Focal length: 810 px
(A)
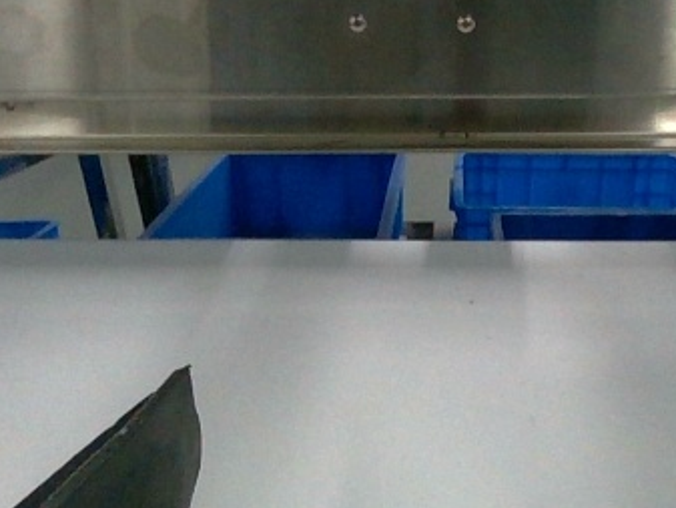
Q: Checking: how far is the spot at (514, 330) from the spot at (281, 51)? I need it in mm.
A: 195 mm.
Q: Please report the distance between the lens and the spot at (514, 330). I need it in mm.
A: 441 mm.
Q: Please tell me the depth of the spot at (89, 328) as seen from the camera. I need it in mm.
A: 473 mm.
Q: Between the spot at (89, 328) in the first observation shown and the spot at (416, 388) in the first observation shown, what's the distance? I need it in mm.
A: 190 mm.
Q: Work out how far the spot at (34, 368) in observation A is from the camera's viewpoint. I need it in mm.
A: 447 mm.
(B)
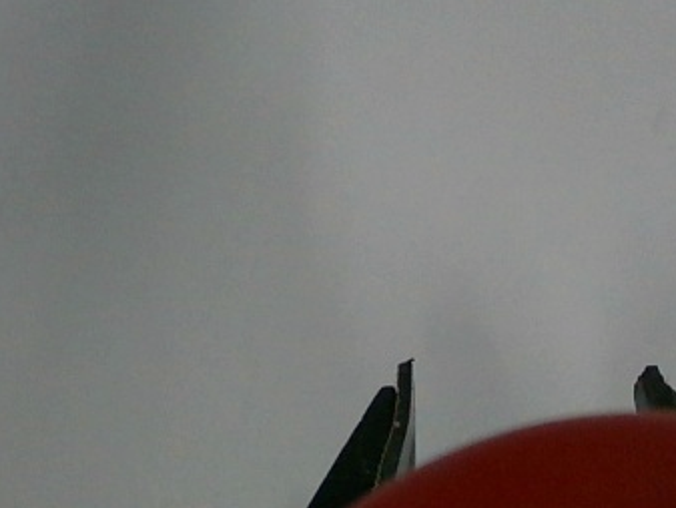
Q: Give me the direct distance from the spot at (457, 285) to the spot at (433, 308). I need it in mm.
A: 7 mm.
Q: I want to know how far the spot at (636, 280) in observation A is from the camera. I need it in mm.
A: 473 mm.
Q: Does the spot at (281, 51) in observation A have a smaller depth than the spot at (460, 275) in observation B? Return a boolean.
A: False
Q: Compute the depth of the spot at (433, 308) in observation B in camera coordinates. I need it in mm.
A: 153 mm.
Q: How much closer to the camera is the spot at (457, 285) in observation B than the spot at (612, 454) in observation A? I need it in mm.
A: 202 mm.
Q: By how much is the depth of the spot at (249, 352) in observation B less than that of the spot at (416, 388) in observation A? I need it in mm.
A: 252 mm.
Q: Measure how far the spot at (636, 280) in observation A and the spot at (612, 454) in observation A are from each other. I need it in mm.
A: 150 mm.
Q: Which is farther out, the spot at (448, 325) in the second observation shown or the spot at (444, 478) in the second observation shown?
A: The spot at (448, 325) in the second observation shown.
